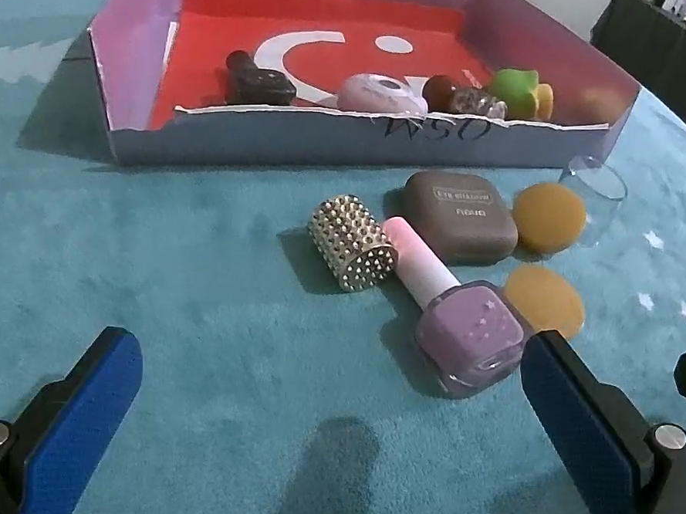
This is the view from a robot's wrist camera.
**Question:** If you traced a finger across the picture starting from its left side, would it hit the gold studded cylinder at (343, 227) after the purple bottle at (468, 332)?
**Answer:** No

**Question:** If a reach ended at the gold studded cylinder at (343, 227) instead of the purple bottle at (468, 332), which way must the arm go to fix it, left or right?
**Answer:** Right

